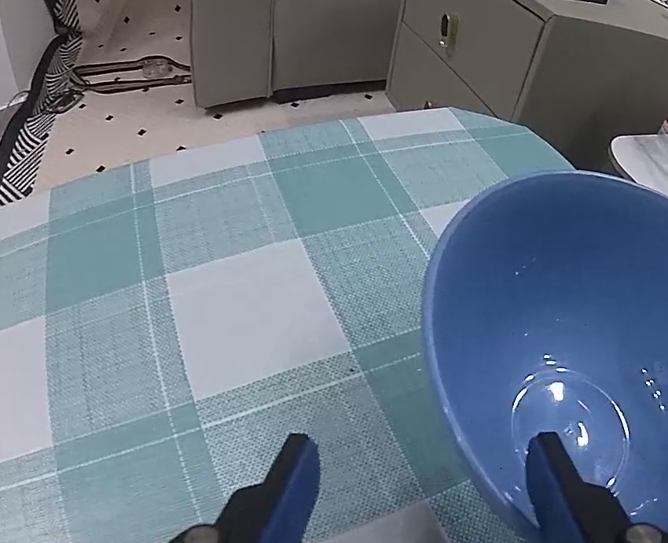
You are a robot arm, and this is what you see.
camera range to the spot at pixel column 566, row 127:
613 mm.
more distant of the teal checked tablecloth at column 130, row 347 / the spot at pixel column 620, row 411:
The teal checked tablecloth at column 130, row 347.
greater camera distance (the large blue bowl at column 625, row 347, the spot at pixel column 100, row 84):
The spot at pixel column 100, row 84.
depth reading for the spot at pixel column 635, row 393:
183 mm.
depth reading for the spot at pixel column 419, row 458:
190 mm.
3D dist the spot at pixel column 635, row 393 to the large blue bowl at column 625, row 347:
22 mm.
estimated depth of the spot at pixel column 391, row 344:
227 mm.
